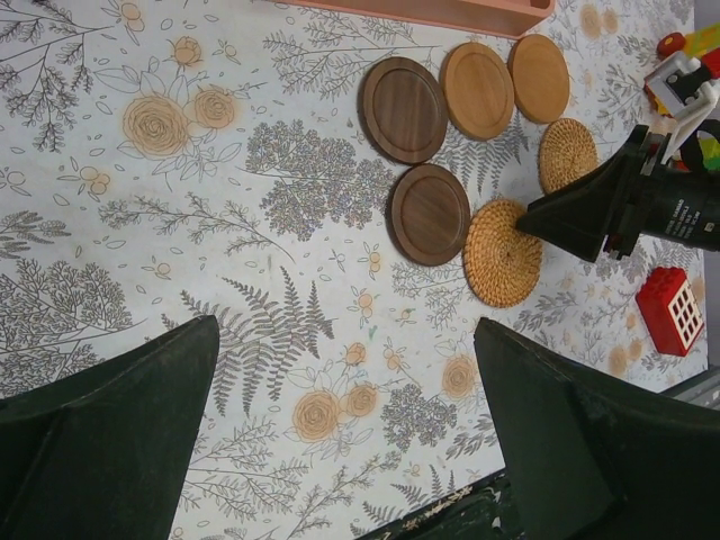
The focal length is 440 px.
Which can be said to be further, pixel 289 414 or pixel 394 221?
pixel 394 221

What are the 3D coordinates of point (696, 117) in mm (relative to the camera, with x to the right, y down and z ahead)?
(247, -112, 312)

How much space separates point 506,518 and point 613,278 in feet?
1.00

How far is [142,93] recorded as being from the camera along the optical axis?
28.1 cm

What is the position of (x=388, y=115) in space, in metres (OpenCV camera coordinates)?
(0.031, -0.131, 0.365)

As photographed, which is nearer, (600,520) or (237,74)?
(600,520)

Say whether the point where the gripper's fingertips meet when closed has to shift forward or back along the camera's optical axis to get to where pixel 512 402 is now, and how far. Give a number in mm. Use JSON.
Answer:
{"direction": "back", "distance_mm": 33}

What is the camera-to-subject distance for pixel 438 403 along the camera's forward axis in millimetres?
405

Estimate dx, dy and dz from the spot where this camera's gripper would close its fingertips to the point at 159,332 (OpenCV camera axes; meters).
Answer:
(-0.125, 0.020, 0.140)

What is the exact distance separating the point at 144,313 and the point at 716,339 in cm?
81.0

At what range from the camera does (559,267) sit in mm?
484

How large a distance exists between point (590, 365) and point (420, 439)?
253 mm

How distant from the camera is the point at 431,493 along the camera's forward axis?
1.322 feet

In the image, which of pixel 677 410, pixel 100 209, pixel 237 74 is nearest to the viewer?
pixel 677 410

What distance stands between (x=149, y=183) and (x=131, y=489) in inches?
9.25

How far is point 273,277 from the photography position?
32.6 cm

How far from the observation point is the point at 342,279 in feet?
1.16

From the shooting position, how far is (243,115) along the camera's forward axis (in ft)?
1.02

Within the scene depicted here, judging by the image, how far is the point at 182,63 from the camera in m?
0.29

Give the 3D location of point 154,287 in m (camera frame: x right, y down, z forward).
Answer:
(-0.128, 0.009, 0.287)

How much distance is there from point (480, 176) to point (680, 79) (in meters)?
0.16

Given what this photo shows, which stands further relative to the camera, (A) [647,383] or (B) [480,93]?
(A) [647,383]

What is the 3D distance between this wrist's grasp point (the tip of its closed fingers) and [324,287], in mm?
198

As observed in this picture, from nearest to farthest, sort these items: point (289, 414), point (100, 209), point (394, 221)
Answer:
point (100, 209) < point (289, 414) < point (394, 221)

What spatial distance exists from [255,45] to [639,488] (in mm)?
337

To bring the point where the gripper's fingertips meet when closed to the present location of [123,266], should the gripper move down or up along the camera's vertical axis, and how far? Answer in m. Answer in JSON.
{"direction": "up", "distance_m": 0.023}

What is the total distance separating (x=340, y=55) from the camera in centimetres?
34.8
